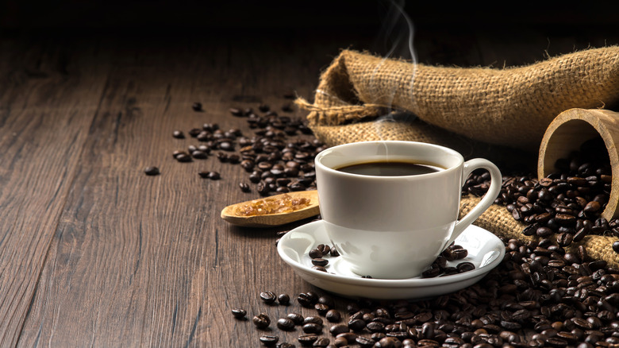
The length of the white saucer is about 14.0 cm.
The white coffee cup is approximately 8.8 cm in width.
From the viewpoint of this photo, the white coffee cup is 62.8 cm away.
Of the wooden spoon and the white saucer, the camera is farther from the wooden spoon.
